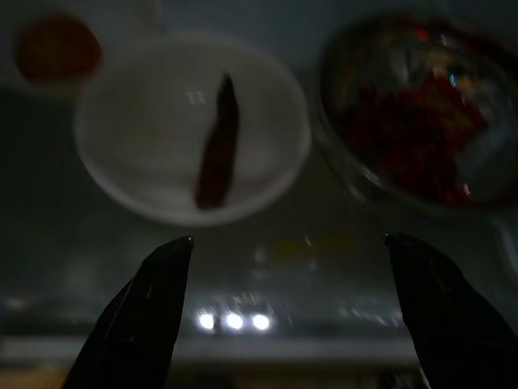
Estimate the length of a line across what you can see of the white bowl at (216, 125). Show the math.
Real span ≈ 15.4 cm
Opposite edges: (78, 150), (306, 110)
Span in pixels = √((306 − 78)² + (150 − 110)²) = 231 px
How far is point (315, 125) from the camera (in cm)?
22.2
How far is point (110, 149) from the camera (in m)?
0.225
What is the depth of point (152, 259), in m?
0.090
